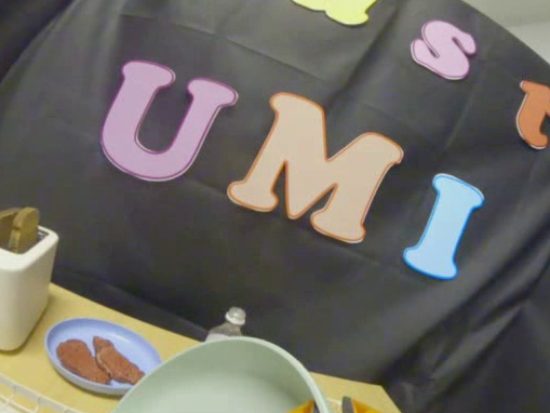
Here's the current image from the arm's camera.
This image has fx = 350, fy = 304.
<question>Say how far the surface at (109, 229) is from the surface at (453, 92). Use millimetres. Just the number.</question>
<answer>1023</answer>
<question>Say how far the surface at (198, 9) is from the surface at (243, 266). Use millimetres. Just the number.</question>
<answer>800</answer>
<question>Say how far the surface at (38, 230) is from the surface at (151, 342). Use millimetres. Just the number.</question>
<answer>348</answer>
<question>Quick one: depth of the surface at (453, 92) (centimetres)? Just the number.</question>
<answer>91.0</answer>
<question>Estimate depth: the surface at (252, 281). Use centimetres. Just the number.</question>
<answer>82.7</answer>
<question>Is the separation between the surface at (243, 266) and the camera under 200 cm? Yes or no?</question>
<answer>yes</answer>
